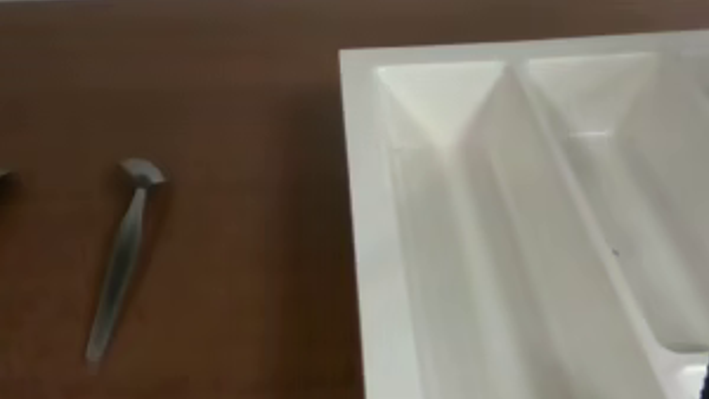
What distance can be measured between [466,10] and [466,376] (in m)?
0.326

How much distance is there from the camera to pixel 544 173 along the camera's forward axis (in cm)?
35.7

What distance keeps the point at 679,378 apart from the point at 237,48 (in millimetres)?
378

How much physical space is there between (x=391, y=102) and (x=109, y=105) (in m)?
0.187

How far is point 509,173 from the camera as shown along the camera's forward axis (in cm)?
40.2

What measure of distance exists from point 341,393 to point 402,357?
65 millimetres

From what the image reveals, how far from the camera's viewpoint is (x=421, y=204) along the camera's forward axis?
0.404 meters

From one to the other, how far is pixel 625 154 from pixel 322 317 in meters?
0.198

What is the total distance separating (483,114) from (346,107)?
3.38 inches

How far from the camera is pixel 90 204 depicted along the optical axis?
400mm

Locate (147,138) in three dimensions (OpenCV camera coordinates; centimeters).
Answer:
(-12.1, -3.6, 44.6)

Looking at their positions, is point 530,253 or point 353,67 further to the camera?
point 353,67

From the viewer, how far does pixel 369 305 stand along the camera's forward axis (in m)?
0.265

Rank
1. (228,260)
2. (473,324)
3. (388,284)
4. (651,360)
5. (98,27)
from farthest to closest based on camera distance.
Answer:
(98,27) → (228,260) → (473,324) → (388,284) → (651,360)

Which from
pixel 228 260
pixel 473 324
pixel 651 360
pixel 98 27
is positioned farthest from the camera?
pixel 98 27

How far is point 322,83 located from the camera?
48.9 cm

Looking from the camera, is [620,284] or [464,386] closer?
[620,284]

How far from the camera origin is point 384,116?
0.393 metres

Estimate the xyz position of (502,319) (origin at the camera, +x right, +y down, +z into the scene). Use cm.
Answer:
(6.4, 5.2, 34.1)

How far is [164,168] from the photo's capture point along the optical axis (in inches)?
16.63

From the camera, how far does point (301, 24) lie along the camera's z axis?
55.6cm

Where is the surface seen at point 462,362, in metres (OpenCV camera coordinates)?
(0.044, 0.066, 0.325)
